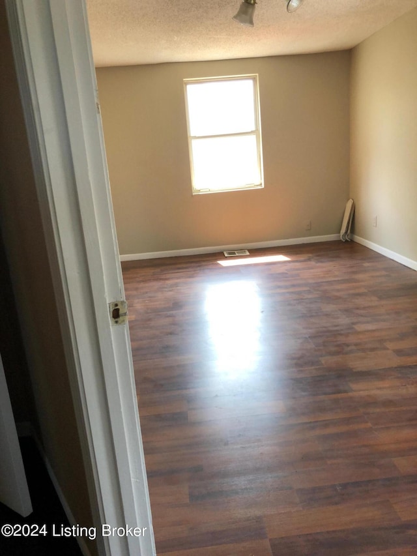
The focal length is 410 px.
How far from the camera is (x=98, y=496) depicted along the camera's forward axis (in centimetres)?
101

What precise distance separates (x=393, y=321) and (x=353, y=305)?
436 mm

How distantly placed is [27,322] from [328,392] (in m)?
1.54

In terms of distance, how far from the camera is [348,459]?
1.71 m

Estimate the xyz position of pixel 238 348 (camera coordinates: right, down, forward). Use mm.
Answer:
(209, 485, 2836)

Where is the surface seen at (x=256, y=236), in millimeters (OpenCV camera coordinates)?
(675, -588, 5801)

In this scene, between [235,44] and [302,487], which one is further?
[235,44]

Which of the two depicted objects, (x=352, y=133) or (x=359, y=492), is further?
(x=352, y=133)

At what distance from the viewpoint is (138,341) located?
10.00ft

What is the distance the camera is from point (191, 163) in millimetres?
5520

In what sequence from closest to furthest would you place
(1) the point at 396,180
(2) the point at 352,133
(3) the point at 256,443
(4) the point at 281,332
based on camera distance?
(3) the point at 256,443, (4) the point at 281,332, (1) the point at 396,180, (2) the point at 352,133

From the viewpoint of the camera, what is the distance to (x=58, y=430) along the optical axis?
145 cm

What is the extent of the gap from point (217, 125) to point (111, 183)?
1.60 m

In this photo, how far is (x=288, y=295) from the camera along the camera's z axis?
12.5 feet

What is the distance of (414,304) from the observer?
3.36 metres

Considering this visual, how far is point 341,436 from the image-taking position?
6.09 ft

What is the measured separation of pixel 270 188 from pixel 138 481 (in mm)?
5050

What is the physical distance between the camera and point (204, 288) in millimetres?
4242

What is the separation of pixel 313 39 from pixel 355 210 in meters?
2.20

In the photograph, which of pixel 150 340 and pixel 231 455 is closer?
pixel 231 455

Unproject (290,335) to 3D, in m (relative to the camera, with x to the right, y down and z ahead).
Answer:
(0.59, 0.41, 2.96)

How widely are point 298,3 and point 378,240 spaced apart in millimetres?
2939

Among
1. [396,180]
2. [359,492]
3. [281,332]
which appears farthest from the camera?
[396,180]
